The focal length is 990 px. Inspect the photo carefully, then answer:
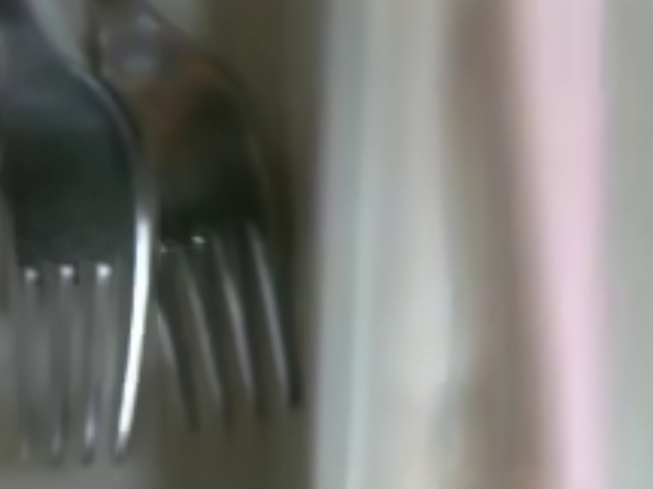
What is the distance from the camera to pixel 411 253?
0.175 meters

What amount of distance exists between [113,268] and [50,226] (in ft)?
0.042

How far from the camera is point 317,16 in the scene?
0.168 metres

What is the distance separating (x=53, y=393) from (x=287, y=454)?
44mm

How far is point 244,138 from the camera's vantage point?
172 mm

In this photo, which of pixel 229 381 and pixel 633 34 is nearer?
pixel 633 34

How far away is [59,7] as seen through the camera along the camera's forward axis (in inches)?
6.78

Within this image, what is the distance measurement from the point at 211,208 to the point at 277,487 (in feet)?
0.178

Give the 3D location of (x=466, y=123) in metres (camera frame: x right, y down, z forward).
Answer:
(0.024, -0.021, 0.169)

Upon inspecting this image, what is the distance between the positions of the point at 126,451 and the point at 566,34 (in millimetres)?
111

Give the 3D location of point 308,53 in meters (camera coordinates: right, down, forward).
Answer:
(-0.002, -0.032, 0.170)

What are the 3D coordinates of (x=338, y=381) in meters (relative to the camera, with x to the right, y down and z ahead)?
(0.002, 0.020, 0.145)

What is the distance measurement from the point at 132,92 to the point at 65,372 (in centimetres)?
5.3

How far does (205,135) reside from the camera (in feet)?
0.569

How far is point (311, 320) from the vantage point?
0.577ft

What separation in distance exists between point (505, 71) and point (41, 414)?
105mm

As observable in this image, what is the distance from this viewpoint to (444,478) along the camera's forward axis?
18.7 centimetres

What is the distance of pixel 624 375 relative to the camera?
178 mm

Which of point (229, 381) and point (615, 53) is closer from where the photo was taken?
point (615, 53)

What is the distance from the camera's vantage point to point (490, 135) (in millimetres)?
168
